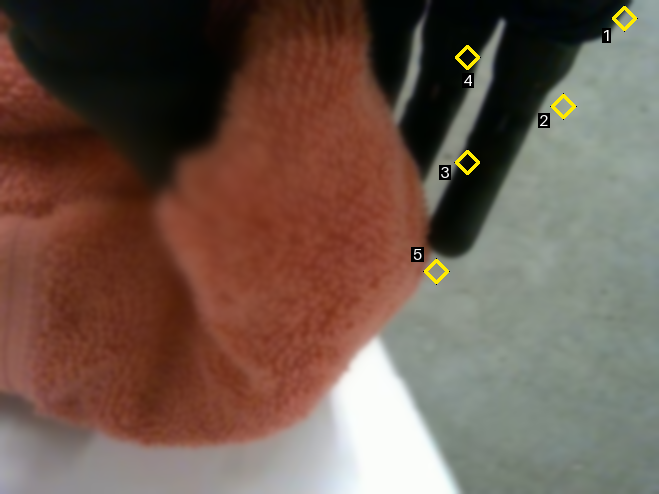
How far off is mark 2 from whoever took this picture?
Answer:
Depth: 472 millimetres.
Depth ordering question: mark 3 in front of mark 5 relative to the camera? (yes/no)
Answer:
Yes.
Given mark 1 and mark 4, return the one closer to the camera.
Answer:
Mark 4 is closer to the camera.
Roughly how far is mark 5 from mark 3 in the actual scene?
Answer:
Somewhere around 387 millimetres.
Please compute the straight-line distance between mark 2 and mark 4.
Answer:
424 millimetres or so.
